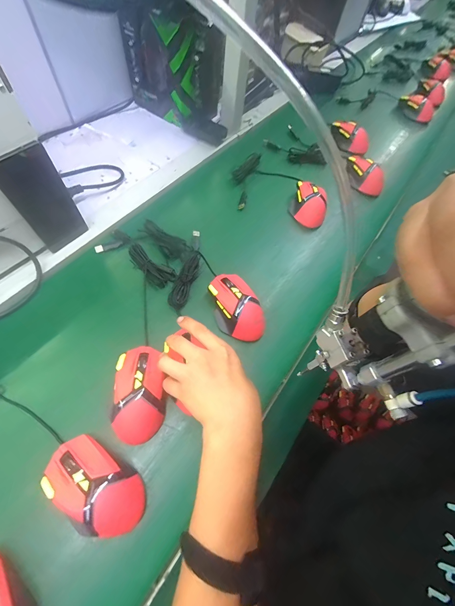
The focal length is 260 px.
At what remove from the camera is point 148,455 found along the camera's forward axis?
334 mm

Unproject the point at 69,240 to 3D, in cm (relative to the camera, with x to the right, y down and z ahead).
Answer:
(-27.9, -11.0, 46.0)

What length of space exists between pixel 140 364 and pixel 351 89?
117.5cm

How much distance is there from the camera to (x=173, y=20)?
1.713ft

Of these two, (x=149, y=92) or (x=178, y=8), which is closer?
(x=178, y=8)

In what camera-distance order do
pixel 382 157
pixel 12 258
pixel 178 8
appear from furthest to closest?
pixel 382 157, pixel 178 8, pixel 12 258

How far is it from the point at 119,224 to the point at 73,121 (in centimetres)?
37.9

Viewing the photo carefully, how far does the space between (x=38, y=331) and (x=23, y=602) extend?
320mm

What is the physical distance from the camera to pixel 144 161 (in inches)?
23.47

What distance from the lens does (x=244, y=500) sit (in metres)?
0.246

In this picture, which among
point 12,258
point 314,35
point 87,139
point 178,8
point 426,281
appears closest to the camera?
point 426,281

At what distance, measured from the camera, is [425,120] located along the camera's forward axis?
3.050 ft

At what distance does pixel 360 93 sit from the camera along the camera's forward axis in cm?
95.1

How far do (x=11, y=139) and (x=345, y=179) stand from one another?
0.652 metres

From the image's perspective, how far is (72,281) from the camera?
454 millimetres

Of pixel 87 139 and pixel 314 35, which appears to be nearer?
pixel 87 139

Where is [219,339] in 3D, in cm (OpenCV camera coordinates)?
(-1.0, 4.6, 32.2)

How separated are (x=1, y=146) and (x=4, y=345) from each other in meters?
0.272

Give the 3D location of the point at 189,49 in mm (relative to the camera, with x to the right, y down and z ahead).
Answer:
(-83, -552, 567)

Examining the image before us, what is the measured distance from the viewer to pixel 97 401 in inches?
18.24

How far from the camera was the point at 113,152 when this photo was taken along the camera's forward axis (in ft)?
1.973

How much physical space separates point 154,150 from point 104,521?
0.689 meters
